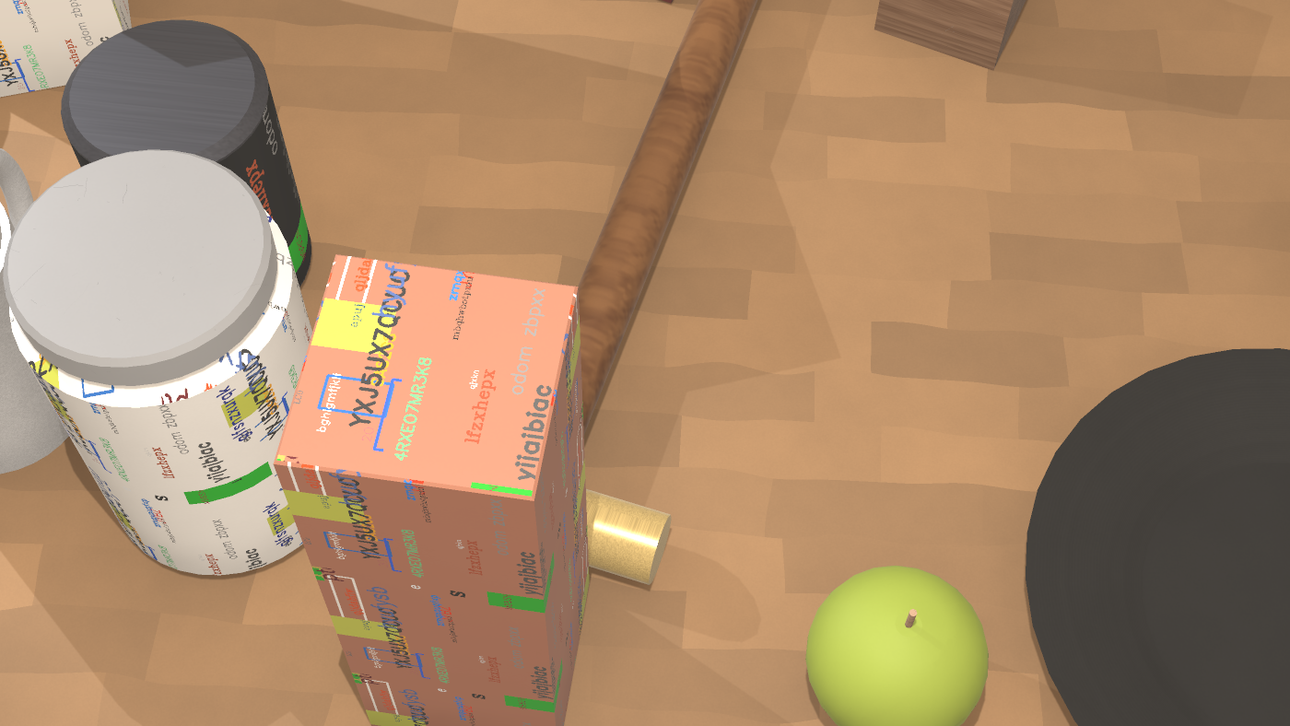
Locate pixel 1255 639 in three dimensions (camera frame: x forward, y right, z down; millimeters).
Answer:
(619, 223, 101)

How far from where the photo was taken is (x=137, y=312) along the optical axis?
20.15 inches

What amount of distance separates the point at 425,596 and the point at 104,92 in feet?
0.791

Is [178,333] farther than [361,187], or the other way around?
[361,187]

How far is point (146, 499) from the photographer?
1.886 feet

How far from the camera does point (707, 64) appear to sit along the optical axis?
0.731 metres

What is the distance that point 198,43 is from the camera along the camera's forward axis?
621 millimetres

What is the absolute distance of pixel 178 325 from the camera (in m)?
0.510

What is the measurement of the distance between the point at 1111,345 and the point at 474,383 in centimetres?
34.0

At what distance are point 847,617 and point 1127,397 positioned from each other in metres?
0.166

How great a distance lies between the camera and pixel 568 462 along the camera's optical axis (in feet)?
1.633

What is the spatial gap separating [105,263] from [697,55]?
0.988 feet

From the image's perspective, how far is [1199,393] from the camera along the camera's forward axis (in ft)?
2.175

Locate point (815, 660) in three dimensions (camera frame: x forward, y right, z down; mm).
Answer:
(577, 58, 101)

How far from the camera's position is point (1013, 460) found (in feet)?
2.168

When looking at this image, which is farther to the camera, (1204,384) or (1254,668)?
(1204,384)
